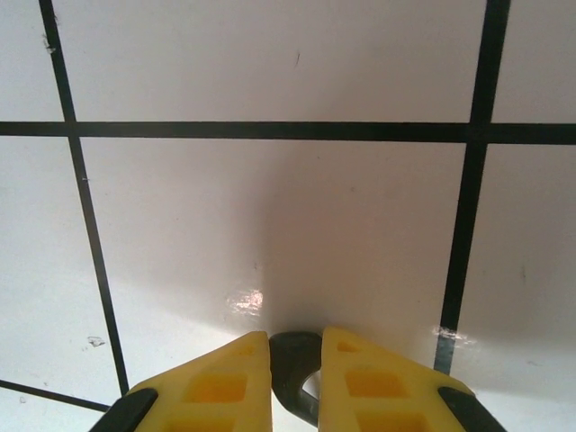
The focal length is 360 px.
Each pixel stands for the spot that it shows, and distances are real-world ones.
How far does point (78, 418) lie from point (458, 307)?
0.470 ft

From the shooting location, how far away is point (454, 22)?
6.5 centimetres

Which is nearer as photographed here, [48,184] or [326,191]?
[326,191]

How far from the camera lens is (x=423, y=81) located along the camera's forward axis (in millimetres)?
70

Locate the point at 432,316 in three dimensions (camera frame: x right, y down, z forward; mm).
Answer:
(35, 23, 85)

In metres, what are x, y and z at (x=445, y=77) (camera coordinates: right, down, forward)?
(0.031, -0.027, 0.068)

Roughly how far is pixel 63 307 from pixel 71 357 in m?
0.021

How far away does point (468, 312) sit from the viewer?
3.23 inches

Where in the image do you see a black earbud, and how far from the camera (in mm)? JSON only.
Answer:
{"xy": [295, 373], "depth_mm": 94}

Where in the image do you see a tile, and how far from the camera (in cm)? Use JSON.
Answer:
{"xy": [270, 207], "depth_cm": 8.7}

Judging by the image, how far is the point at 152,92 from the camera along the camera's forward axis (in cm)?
8.5

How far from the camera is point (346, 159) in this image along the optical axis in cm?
7.8

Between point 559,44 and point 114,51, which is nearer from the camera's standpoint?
point 559,44

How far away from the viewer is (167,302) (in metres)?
0.105

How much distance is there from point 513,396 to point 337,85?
0.085 m

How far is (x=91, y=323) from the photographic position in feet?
0.383

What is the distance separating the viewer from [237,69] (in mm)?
78

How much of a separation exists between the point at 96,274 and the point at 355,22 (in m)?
0.100
